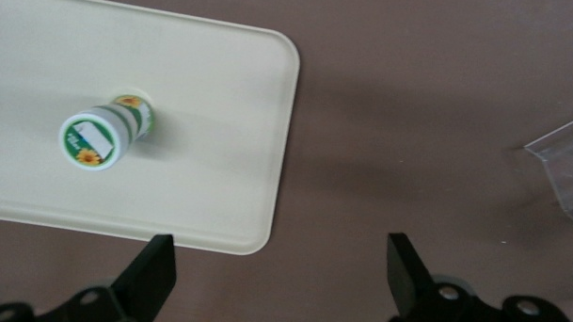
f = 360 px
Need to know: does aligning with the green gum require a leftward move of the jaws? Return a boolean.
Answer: True
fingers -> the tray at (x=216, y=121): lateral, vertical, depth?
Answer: Left: 9.0 centimetres, up: 1.0 centimetres, forward: 24.9 centimetres.
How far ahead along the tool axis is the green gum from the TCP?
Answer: About 16.1 centimetres.
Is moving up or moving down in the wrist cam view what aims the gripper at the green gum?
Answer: Up.
